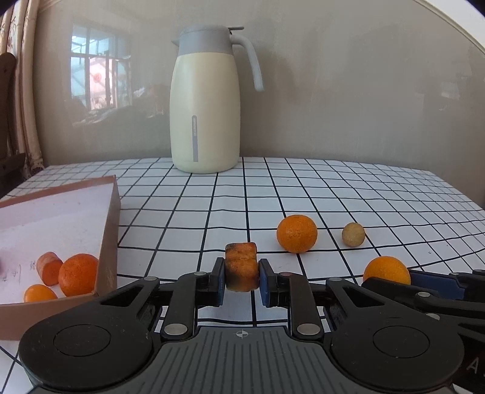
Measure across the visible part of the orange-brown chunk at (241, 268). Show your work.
Actual size ≈ 3.2 cm
Edge pixels: (240, 243), (243, 292)
Apparent size = √((243 - 240)² + (292 - 243)²) = 49 px
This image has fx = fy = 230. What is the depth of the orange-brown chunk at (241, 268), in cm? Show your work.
Depth = focal length · actual size / apparent size = 230 · 3.2 / 49 = 15.0 cm
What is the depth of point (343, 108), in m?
0.46
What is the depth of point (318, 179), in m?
0.39
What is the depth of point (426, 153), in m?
0.50
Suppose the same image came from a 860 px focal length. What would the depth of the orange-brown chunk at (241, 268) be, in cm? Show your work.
Depth = focal length · actual size / apparent size = 860 · 3.2 / 49 = 56.2 cm
